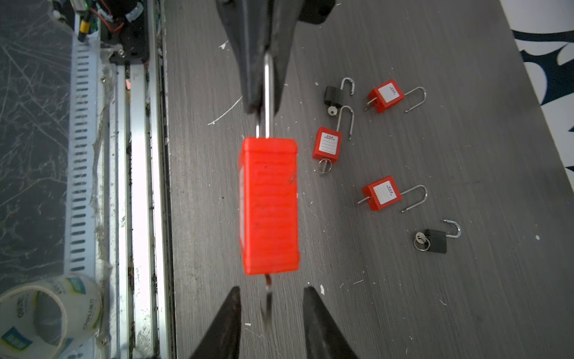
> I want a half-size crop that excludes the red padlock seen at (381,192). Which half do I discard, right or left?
Right.
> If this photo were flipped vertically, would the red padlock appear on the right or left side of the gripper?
Right.
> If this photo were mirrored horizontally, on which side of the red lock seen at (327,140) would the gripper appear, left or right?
Right.
